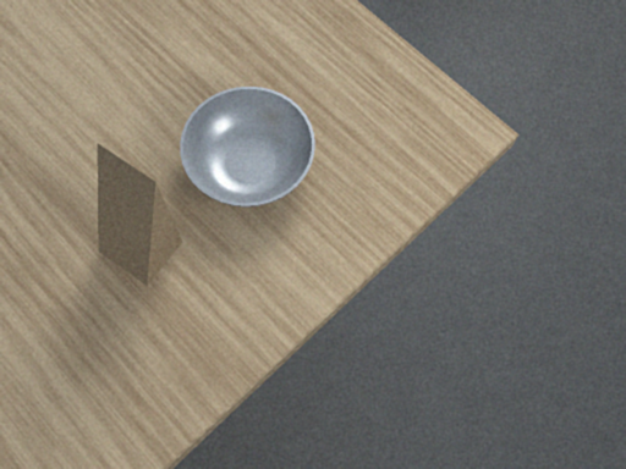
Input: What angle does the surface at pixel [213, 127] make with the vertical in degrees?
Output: about 44 degrees
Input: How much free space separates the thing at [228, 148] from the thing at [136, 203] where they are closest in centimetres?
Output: about 4.4 cm
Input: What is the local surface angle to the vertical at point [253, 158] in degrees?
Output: about 90 degrees
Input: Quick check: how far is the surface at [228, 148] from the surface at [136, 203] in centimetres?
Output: about 16.2 cm
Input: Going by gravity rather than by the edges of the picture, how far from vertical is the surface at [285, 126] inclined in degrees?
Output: about 44 degrees
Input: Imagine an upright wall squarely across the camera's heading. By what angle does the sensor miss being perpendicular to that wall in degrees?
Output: about 21 degrees
